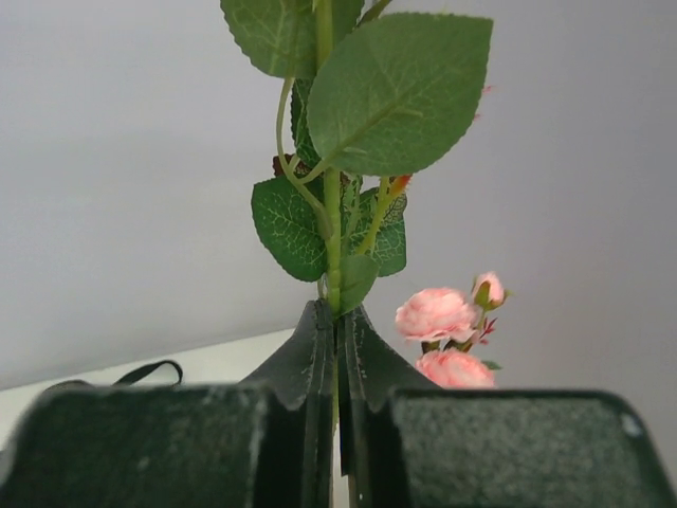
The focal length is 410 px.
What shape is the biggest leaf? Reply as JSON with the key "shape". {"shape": "oval"}
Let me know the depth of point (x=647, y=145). 14.2 inches
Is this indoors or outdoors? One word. Indoors
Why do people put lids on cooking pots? A lid traps heat and steam, so food cooks faster.
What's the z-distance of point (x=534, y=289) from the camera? 17.9 inches
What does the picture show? A dark two-fingered gripper holds a green leafy stem, with pink flowers and a pale wall behind it.
